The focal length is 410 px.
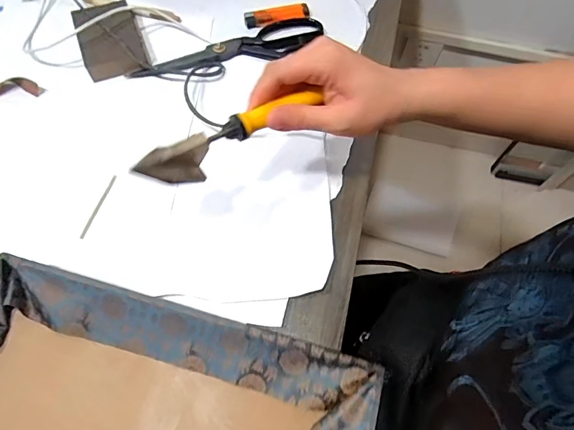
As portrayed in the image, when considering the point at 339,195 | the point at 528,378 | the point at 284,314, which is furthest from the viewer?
the point at 339,195

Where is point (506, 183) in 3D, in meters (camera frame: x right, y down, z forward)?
(0.670, -0.097, 1.249)

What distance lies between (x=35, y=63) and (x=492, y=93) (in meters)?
0.512

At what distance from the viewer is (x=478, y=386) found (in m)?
0.230

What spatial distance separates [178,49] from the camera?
1.694 feet

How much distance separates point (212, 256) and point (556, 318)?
0.285 meters

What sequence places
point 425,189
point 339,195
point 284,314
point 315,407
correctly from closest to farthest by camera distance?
point 315,407 < point 284,314 < point 339,195 < point 425,189

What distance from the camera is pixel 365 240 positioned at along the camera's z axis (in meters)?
1.164

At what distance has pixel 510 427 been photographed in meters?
0.200

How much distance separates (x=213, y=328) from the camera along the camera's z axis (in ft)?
1.155

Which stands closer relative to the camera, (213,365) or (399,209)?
(213,365)

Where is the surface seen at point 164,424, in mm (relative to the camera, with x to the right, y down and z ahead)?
(-102, 175, 341)

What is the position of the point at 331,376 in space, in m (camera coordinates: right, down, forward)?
(0.037, 0.138, 0.348)

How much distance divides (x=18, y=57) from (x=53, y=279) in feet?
1.027

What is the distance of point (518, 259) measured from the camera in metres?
0.273

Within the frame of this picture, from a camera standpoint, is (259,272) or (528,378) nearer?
(528,378)

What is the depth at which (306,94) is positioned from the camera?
335mm

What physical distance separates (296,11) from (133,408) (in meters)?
0.497

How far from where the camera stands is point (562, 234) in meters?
0.260

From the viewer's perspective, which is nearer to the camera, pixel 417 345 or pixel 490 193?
pixel 417 345

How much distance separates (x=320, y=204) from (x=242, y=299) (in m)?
0.127

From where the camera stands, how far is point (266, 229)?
1.371 ft

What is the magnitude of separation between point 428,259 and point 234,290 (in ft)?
3.003
